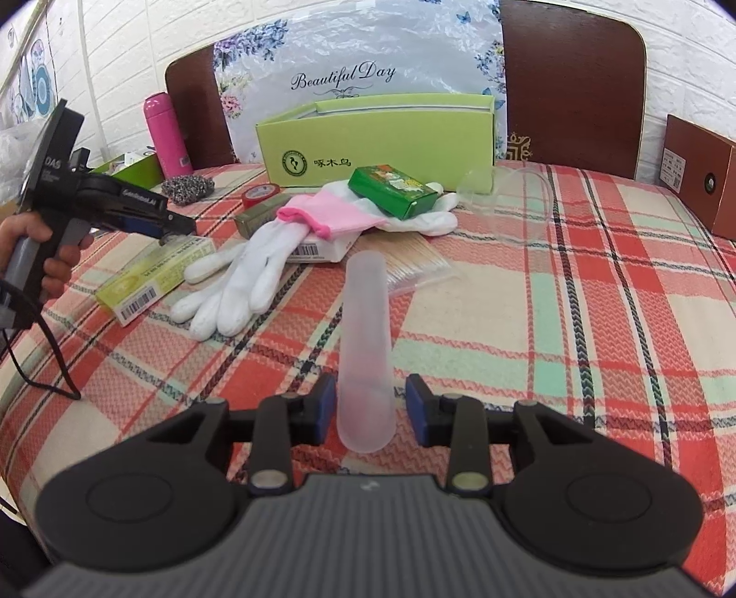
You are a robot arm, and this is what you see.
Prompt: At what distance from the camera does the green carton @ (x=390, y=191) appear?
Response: 0.276m

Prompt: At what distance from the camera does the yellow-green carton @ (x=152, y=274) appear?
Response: 0.257m

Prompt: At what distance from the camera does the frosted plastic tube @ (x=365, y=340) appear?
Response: 0.155m

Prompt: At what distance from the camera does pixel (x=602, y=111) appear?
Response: 0.337m

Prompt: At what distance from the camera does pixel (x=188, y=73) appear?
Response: 0.502m

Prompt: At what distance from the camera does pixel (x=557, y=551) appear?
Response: 0.034m

